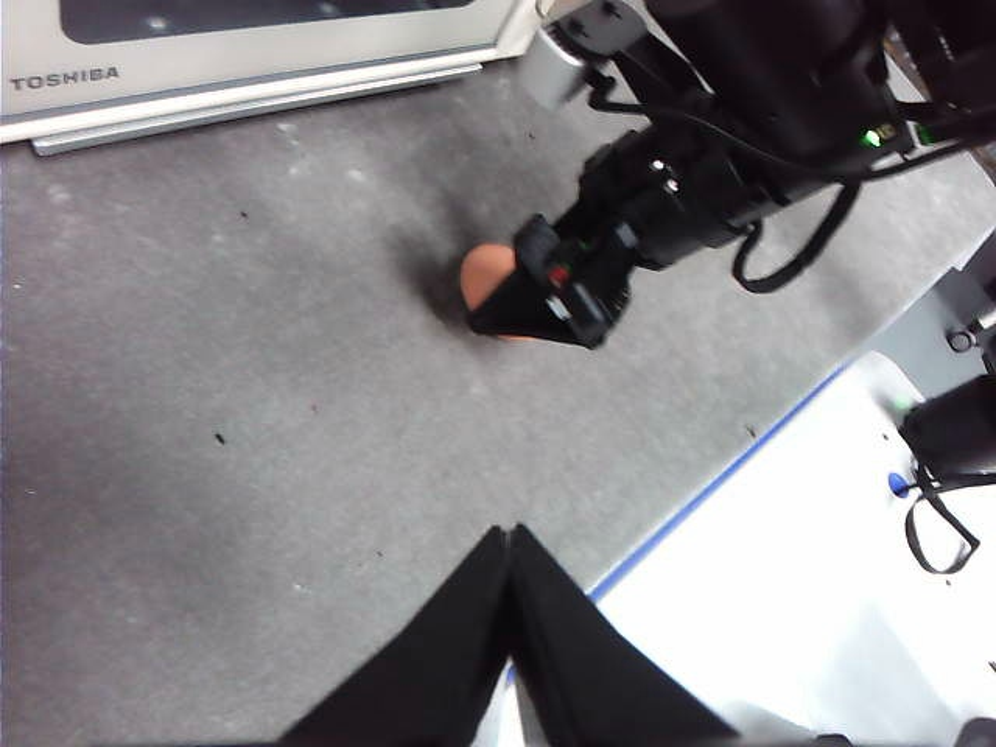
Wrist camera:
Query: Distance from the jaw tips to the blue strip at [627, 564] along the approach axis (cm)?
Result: 20.8 cm
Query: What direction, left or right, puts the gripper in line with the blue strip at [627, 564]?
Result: right
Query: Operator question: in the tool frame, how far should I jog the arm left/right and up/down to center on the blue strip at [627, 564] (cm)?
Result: right: 6.1 cm, down: 15.3 cm
